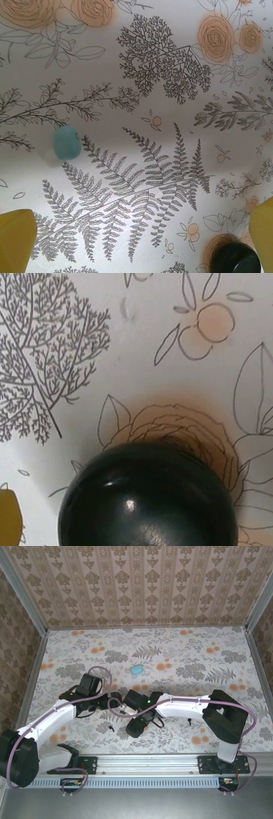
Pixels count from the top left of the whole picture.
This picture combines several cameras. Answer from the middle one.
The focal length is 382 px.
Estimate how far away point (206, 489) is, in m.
0.099
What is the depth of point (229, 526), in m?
0.100
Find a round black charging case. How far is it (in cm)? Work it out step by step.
Pixel: (146, 522)
Edges: (58, 518), (235, 518)
Size in the image = 235 - 58 = 177 px
Real size ~ 4.8 cm
Distance from the camera = focal length * real size / size in the image = 382 * 4.8 / 177 = 10.4 cm
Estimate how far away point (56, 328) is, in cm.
11.1
